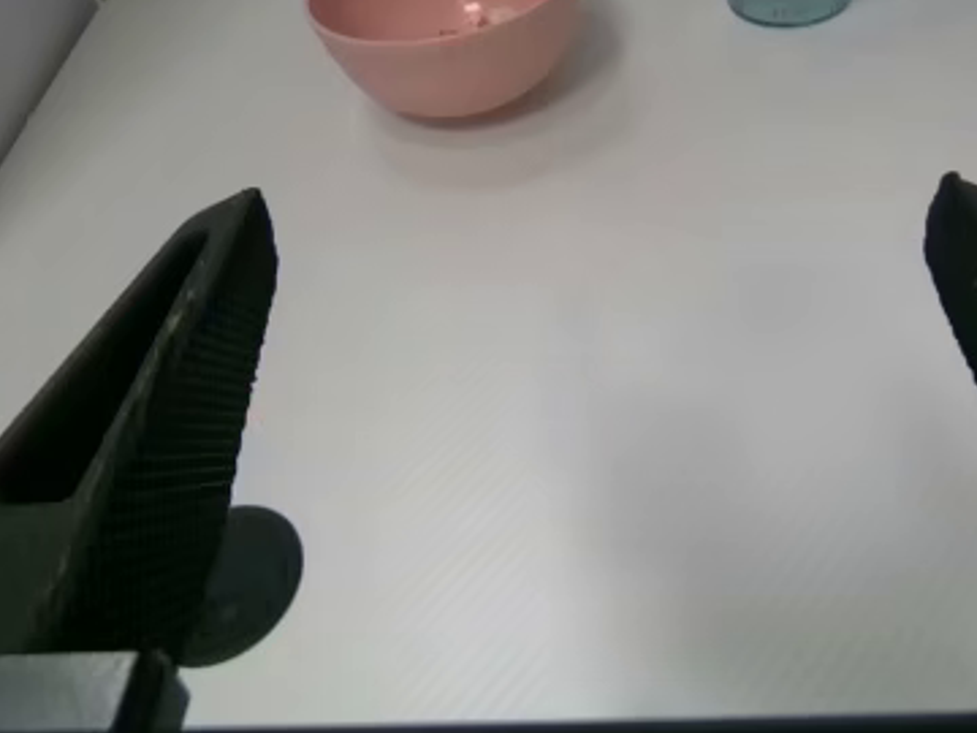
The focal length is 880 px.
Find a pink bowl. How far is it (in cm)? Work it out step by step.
Pixel: (443, 6)
Edges: (310, 12), (576, 12)
Span in pixels = 576 - 310 = 266 px
Physical span ~ 14.4 cm
Distance from the camera = focal length * physical span / span in pixels = 880 * 14.4 / 266 = 47.6 cm
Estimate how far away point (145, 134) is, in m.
0.528
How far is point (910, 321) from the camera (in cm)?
33.0
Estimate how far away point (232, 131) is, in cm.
51.1
